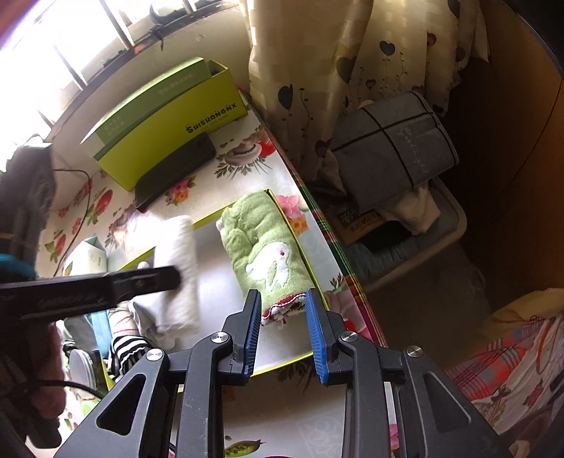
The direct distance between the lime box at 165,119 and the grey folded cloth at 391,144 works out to 0.461 m.
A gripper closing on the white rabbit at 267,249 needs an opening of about 0.033 m.
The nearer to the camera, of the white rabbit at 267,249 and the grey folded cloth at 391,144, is the white rabbit.
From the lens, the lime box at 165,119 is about 0.274 m away.
